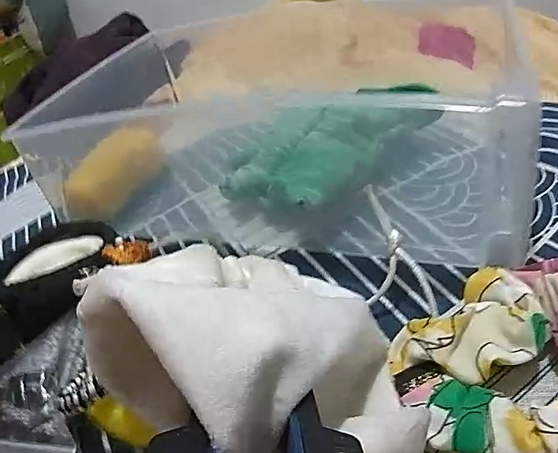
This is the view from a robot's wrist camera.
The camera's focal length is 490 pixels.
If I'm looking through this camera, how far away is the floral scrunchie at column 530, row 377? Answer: 14cm, roughly.
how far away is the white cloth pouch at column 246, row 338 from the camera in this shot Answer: About 10cm from the camera.
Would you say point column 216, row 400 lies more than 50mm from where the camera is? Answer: Yes
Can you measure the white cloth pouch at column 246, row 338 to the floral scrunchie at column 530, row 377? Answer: The distance is about 10cm.
